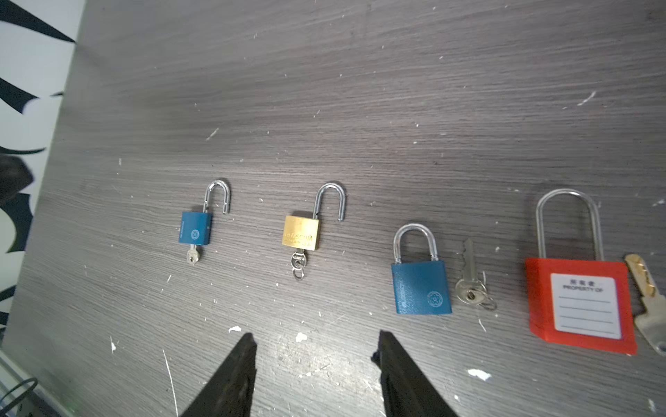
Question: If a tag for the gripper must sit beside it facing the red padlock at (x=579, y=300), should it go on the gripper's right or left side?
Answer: right

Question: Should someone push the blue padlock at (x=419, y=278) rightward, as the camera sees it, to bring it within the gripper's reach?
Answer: no

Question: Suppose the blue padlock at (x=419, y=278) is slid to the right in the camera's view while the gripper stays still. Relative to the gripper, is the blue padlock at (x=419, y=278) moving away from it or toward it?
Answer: away from it

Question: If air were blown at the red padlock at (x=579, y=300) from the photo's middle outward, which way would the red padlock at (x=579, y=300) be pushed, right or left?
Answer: right

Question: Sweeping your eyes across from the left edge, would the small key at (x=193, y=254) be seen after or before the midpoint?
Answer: before

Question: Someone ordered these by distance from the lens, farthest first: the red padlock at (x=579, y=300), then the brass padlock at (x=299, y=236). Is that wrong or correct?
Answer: wrong

